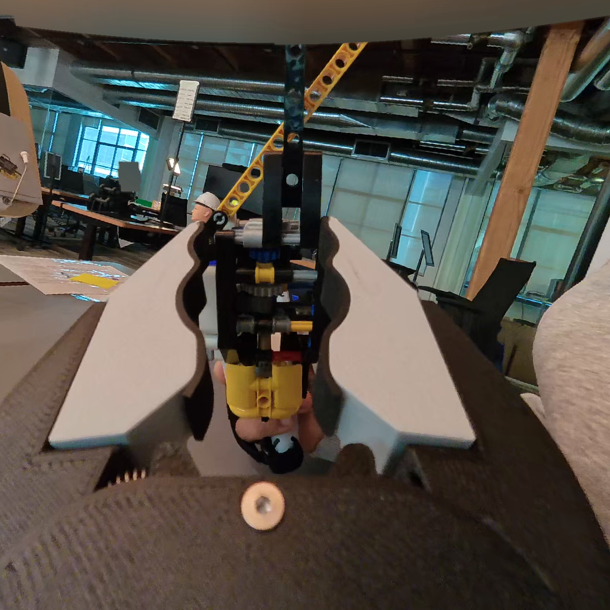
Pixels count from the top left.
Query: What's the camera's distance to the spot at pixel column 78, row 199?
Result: Estimated at 3.918 metres.
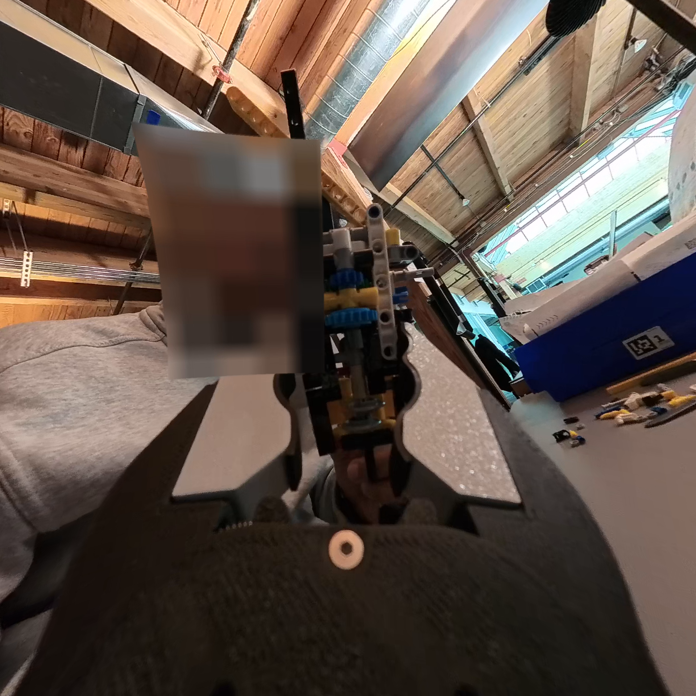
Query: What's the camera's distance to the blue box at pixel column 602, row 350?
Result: Estimated at 0.413 metres.
